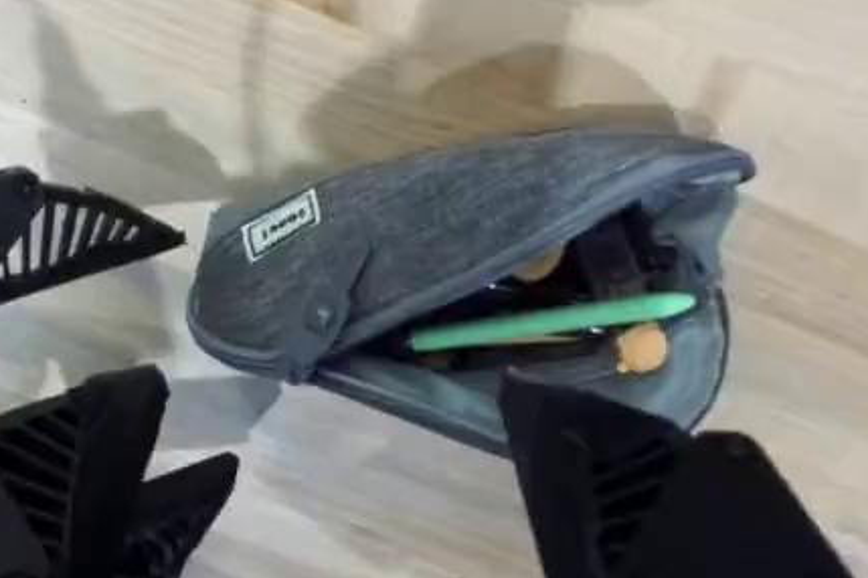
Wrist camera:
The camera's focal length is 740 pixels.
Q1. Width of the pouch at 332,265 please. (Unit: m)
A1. About 0.120 m.

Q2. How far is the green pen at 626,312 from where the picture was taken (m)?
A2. Looks like 0.295 m.

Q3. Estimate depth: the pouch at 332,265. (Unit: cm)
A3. It's 28.3 cm away.

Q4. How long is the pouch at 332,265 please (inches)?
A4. 8.4 in, roughly.

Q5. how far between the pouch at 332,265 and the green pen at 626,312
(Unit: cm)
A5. About 11.9 cm.

